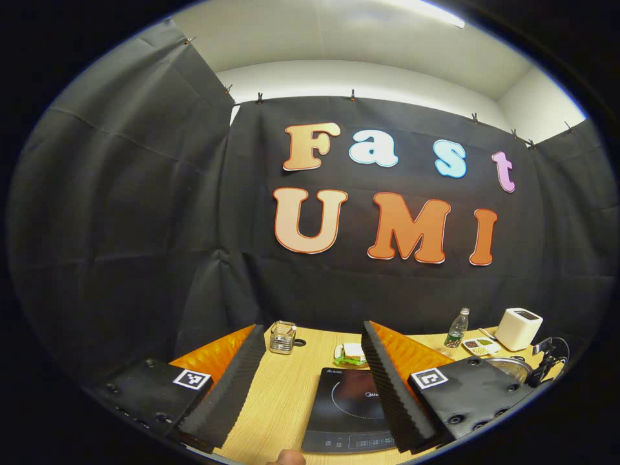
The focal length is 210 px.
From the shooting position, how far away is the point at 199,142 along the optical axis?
2.412 feet

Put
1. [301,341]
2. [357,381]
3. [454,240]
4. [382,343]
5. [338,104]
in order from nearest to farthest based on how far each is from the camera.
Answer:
1. [382,343]
2. [357,381]
3. [301,341]
4. [454,240]
5. [338,104]

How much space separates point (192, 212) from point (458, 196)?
1.20m

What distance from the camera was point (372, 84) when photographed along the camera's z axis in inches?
37.88

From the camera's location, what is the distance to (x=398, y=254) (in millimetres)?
826

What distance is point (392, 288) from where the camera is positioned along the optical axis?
0.81 meters

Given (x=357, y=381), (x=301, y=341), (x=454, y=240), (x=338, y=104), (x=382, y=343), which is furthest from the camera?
(x=338, y=104)

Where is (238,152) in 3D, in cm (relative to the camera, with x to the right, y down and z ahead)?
(-37.6, -48.3, 97.1)

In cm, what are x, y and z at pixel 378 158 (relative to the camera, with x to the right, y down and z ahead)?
(32.3, -40.0, 89.0)

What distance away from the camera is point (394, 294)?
80.5 centimetres

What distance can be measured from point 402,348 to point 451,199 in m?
0.99

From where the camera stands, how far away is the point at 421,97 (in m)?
0.91

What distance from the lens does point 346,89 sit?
3.223ft

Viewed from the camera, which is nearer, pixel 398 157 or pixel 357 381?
pixel 357 381

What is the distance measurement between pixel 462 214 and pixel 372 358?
3.268 feet

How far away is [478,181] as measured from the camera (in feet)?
2.59

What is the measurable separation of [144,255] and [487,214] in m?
1.47

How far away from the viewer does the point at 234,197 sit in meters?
0.94

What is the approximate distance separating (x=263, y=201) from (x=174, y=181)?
17.08 inches

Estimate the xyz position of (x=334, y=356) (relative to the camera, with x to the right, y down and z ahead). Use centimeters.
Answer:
(8.0, 46.5, 56.5)

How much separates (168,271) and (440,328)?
3.912 ft

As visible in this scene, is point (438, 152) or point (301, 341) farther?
point (438, 152)

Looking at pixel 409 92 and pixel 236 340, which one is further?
pixel 409 92
